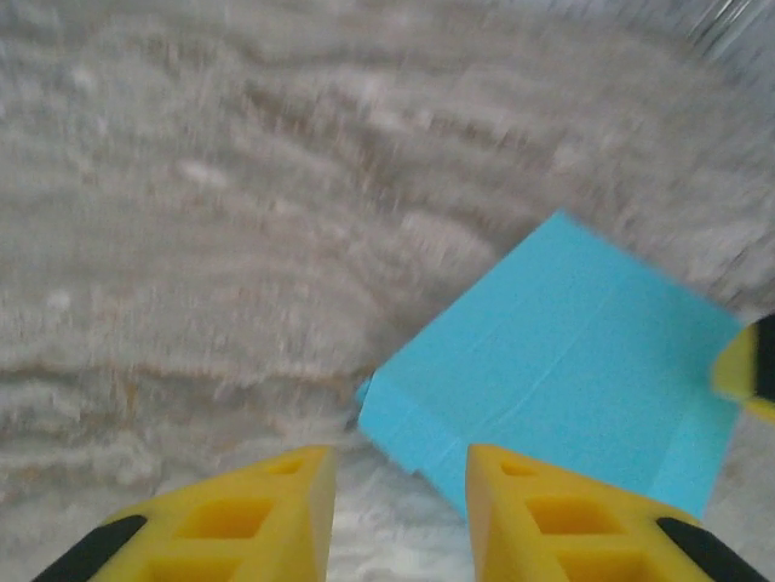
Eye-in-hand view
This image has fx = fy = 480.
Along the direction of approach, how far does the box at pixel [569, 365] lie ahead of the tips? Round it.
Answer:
about 0.14 m
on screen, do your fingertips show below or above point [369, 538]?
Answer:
above
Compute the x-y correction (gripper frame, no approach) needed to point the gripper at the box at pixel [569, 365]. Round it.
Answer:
right: 0.09 m; down: 0.07 m
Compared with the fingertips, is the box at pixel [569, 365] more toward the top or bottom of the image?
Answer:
top
